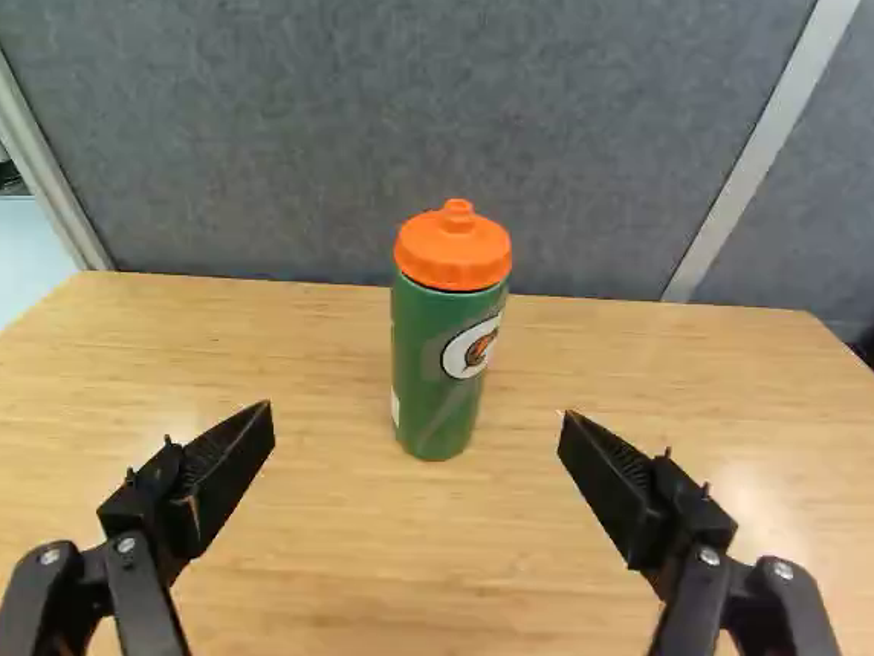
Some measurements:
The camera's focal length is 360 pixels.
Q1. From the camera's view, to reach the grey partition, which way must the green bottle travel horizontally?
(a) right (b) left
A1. b

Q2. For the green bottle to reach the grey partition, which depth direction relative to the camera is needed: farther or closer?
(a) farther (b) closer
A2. a

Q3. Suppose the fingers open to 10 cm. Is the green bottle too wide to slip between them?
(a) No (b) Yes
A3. a

